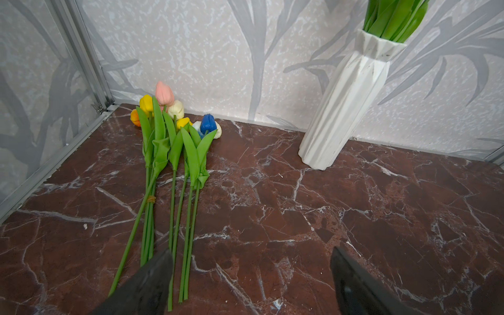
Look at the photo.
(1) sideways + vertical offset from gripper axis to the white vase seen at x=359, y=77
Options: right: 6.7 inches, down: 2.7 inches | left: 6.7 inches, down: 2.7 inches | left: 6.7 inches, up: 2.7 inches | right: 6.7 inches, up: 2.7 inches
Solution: right: 6.7 inches, up: 2.7 inches
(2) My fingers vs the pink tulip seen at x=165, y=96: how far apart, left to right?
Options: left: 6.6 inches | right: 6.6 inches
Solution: left: 6.6 inches
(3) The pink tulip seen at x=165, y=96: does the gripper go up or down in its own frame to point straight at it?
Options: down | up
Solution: up
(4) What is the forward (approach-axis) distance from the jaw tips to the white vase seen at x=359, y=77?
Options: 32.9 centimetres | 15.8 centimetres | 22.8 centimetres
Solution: 22.8 centimetres
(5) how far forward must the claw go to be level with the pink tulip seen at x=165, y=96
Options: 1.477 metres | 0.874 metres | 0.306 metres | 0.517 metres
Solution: 0.306 metres
